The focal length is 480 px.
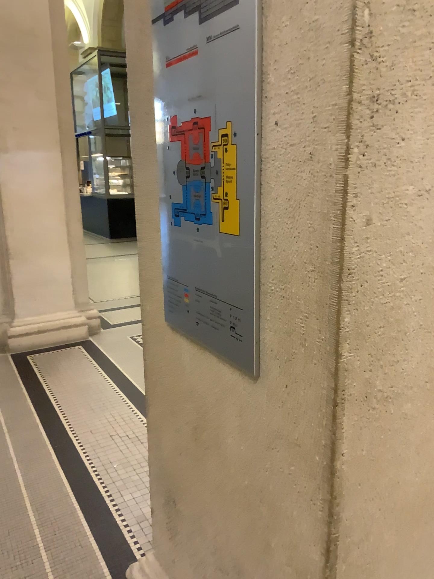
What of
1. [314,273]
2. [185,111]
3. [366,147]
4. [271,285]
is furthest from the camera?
[185,111]

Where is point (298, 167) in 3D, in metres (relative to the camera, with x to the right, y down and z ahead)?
(0.13, -0.18, 0.76)

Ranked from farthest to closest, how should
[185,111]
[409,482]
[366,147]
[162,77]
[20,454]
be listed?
[20,454], [162,77], [185,111], [409,482], [366,147]

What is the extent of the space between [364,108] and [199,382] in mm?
745

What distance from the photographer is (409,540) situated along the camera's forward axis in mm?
967

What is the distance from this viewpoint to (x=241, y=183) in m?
0.89

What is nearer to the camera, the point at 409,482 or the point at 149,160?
the point at 409,482

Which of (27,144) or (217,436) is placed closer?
(217,436)

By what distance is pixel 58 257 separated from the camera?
4469mm

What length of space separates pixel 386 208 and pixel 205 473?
0.82 metres

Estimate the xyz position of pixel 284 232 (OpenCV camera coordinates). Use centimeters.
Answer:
(12, -8, 81)

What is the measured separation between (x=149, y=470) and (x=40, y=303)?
10.4 feet

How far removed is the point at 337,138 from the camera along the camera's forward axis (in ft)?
2.25

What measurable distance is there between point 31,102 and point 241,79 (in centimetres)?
381

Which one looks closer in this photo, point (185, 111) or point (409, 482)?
point (409, 482)

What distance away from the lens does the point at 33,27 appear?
4008 millimetres

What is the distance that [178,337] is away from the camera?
4.08 feet

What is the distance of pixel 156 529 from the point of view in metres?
1.63

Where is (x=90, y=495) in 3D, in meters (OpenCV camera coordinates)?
(-0.62, 1.05, 2.38)

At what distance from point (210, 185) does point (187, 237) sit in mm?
156

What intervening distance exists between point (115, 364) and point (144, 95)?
10.0 feet

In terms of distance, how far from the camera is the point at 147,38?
1.19 metres

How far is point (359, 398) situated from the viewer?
0.80 metres
